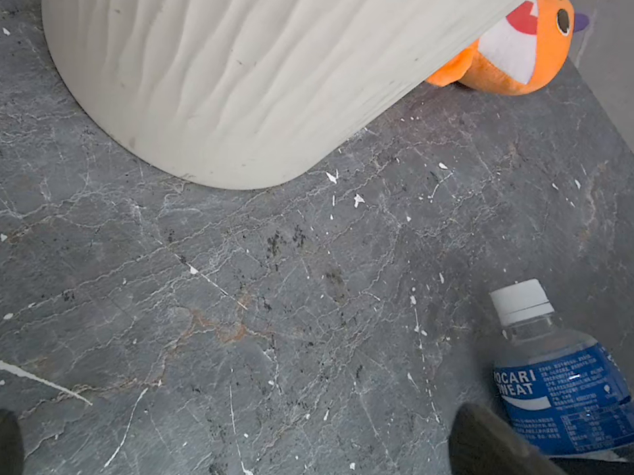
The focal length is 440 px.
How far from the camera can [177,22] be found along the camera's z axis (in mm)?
154

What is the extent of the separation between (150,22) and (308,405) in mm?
193

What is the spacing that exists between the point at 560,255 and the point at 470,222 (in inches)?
4.38

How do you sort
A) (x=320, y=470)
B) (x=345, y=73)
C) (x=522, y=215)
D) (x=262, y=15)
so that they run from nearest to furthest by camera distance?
(x=262, y=15) → (x=345, y=73) → (x=320, y=470) → (x=522, y=215)

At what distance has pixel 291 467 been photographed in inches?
9.07

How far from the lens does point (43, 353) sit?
0.590 feet

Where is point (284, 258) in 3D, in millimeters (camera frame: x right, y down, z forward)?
(-22, 11, 270)

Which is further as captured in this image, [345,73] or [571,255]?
[571,255]

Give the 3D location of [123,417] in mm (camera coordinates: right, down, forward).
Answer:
(-87, 74, 191)

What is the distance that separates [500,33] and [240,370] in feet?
1.104

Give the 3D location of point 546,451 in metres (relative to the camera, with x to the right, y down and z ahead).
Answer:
(0.132, 0.118, 0.309)

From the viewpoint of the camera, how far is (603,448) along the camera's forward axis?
0.975ft

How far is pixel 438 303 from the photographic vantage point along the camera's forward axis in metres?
0.333

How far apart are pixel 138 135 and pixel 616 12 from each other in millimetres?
720

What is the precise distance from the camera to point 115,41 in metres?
0.174

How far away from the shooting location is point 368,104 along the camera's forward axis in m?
0.209

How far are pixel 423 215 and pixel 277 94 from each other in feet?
0.673

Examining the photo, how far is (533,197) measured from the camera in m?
0.461

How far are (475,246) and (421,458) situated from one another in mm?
166

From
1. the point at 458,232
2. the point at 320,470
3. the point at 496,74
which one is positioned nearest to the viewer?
the point at 320,470

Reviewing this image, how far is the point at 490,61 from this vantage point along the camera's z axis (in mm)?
406

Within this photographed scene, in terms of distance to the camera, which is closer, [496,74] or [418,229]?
[418,229]

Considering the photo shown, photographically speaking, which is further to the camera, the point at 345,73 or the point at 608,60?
the point at 608,60
